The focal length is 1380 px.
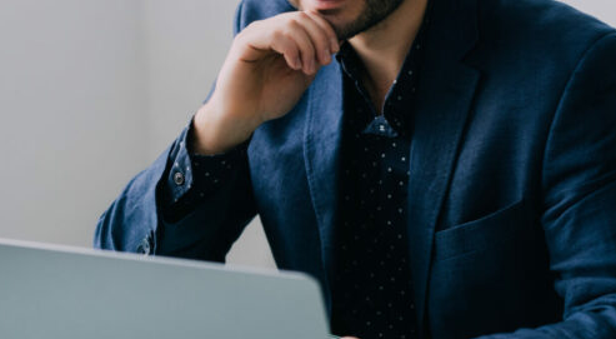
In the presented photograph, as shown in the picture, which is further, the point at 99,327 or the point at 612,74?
the point at 612,74

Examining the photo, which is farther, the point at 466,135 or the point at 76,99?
the point at 76,99

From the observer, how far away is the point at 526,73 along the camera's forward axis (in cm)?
151

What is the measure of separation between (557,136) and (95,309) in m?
0.61

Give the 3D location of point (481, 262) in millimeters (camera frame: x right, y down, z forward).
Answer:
(187, 99, 1498)

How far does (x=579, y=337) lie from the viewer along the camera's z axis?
4.18ft

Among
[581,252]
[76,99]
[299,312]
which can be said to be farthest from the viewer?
[76,99]

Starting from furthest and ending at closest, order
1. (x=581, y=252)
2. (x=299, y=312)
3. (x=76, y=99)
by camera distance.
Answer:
(x=76, y=99) → (x=581, y=252) → (x=299, y=312)

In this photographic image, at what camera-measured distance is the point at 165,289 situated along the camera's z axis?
3.27 feet

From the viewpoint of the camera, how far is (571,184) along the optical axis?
143cm

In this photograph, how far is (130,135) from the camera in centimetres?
349

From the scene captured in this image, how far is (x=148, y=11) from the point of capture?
3.43 m

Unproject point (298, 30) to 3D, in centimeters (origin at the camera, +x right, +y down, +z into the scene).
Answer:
(-1, -15, 149)

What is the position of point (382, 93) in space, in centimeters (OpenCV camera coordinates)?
(9, -9, 164)

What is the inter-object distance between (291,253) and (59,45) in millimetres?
1728

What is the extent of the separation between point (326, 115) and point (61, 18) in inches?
68.3

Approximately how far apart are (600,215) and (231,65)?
430 millimetres

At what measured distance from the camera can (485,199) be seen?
1.51 meters

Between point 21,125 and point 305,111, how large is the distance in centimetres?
167

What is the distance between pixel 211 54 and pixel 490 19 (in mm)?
1833

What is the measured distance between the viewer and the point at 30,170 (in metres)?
3.23

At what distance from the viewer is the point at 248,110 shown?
5.08 ft
